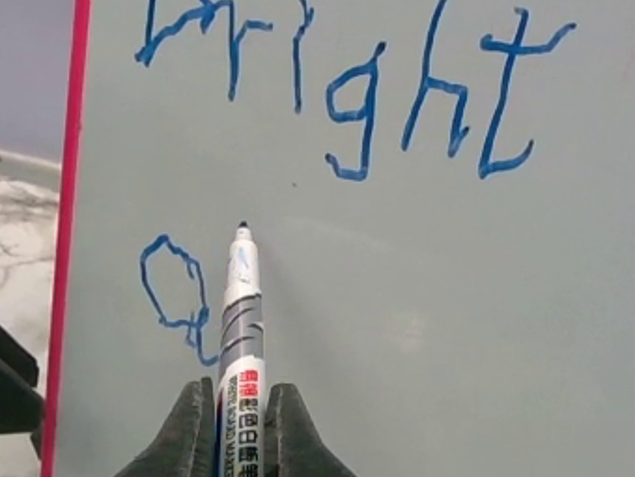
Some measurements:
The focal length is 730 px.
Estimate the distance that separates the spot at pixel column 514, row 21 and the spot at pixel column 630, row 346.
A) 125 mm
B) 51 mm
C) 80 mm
C) 80 mm
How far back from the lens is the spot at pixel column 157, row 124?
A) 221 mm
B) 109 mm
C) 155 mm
A) 221 mm
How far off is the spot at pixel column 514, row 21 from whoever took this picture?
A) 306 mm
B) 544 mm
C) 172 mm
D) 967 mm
C) 172 mm
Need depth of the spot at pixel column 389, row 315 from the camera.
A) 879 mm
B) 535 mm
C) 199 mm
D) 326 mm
C) 199 mm
